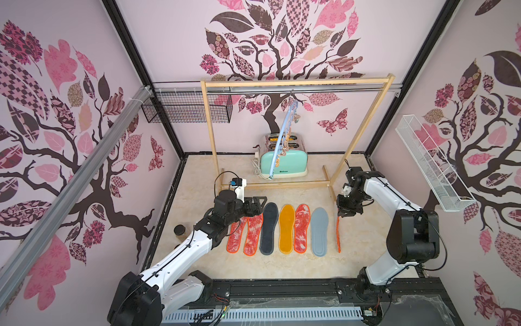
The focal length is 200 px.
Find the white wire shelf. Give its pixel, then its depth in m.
(448, 188), 0.682 m
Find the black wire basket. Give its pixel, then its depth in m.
(180, 111), 1.076 m
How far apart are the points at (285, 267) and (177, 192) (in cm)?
67.0
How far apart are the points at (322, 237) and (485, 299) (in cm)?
52.7
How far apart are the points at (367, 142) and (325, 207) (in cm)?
53.7
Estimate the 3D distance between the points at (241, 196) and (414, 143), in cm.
81.4
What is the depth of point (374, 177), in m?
0.643
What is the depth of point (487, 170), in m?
0.604
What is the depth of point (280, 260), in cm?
83.9
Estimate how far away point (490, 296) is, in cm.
60.9
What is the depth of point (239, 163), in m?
1.212
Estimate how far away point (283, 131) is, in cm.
65.7
